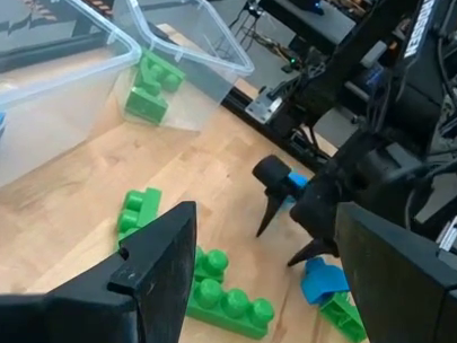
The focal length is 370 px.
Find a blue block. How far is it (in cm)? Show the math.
Position in the image: (324, 276)
Edges: (311, 258), (329, 295)
Span in pixels = sqrt((329 - 311)^2 + (295 - 258)^2) = 41 px
Actual span ≈ 5.6 cm
Depth = focal length * actual span / span in pixels = 370 * 5.6 / 41 = 50.5 cm
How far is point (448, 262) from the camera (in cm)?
6.8
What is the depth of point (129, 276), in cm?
6.5
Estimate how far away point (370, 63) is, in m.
1.197
